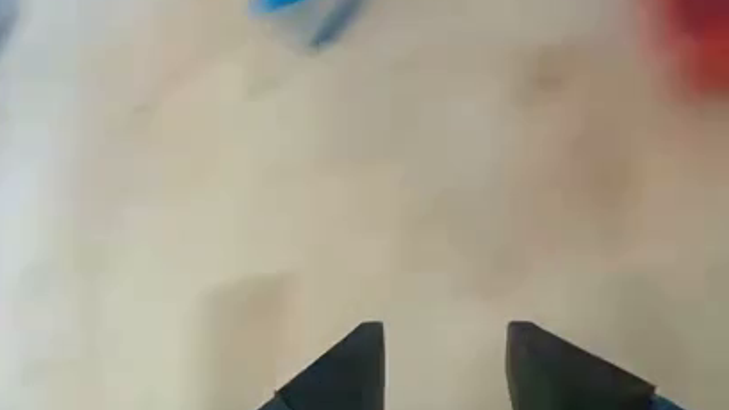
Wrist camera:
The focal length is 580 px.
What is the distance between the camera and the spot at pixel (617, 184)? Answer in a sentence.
The depth is 20.8 centimetres.

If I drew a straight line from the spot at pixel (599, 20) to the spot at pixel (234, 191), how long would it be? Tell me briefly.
Around 17.2 centimetres, point to point.

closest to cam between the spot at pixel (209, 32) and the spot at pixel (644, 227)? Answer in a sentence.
The nearer one is the spot at pixel (644, 227).

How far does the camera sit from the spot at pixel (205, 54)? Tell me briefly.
Approximately 30.3 centimetres.

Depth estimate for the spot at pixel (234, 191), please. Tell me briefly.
Close to 27.2 centimetres.

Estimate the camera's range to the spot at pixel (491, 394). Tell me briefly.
Approximately 20.2 centimetres.

